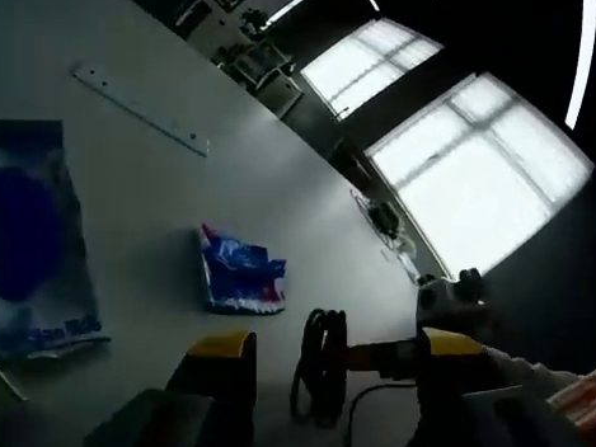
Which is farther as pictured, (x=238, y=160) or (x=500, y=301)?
(x=500, y=301)

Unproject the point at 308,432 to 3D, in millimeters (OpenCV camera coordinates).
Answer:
(1, 234, 234)

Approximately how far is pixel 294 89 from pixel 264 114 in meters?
2.579

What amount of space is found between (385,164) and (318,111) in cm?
147.4

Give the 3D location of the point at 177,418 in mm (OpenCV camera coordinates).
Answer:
(-33, 49, 50)

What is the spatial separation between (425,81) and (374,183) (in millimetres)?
1434

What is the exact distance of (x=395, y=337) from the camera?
0.624 meters

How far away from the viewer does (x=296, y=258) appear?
1.618 ft

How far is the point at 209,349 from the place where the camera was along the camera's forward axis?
9.0 centimetres

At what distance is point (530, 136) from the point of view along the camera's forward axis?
5.657 feet

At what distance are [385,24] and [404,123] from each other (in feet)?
7.653

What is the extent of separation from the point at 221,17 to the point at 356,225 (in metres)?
2.789

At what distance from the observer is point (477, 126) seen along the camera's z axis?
212.0cm

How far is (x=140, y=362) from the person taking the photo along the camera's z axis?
0.166 meters

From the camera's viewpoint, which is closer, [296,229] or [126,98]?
[126,98]

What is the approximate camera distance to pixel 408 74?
2740mm

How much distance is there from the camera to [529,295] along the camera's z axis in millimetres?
1424

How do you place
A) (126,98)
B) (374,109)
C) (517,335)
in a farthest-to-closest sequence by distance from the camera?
1. (374,109)
2. (517,335)
3. (126,98)

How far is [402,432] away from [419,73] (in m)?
3.438

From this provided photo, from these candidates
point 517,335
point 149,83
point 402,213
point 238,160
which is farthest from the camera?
point 402,213

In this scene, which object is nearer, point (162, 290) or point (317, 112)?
point (162, 290)

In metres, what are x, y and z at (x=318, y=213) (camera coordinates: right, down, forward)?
(0.057, -0.027, 0.752)

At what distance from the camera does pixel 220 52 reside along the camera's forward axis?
2.643 meters
